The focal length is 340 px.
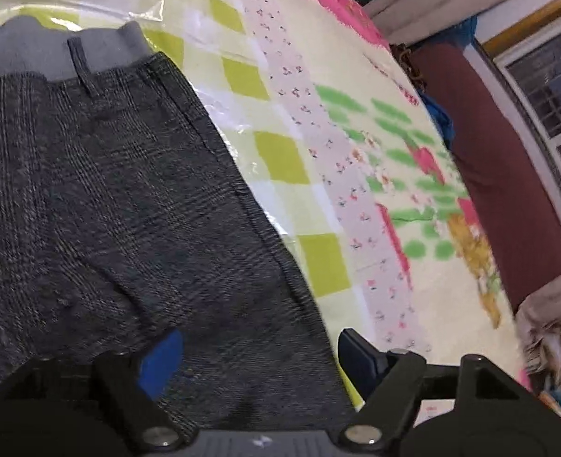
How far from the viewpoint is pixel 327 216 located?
33.2 centimetres

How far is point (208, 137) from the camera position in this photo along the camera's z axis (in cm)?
25.4

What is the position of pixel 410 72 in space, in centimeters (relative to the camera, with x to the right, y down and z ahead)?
(71.4, -85.0, 165.6)

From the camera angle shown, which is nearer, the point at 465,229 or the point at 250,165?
the point at 250,165

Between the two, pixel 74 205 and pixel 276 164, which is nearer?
pixel 74 205

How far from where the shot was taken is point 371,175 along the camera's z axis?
447mm

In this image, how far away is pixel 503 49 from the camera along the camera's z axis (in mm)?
1656

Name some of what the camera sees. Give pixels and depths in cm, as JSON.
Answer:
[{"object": "bed", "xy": [428, 265], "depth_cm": 46.5}, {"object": "plastic sheet", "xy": [191, 33], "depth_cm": 31.0}]

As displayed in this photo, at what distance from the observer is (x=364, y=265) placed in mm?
345

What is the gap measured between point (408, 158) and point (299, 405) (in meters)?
0.521

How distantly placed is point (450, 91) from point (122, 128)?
1.991 m

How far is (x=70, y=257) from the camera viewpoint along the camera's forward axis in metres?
0.147

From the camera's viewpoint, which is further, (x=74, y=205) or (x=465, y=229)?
(x=465, y=229)

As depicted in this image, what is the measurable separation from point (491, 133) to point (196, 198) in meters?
1.918

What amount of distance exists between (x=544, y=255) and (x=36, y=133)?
6.511 feet

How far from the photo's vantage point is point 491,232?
1580 mm

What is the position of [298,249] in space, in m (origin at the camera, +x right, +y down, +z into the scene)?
(0.014, 0.017, 0.281)

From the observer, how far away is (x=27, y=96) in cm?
15.4
